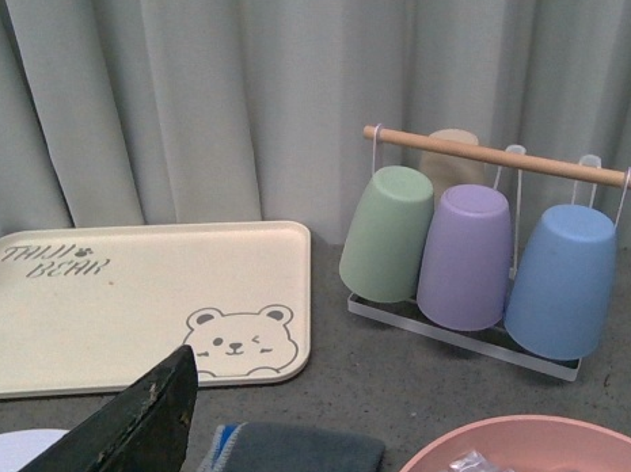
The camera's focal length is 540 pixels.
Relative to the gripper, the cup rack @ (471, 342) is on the right.
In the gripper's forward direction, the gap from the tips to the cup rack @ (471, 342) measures 12 inches.
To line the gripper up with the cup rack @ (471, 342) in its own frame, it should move 4 inches to the right and 11 inches down.
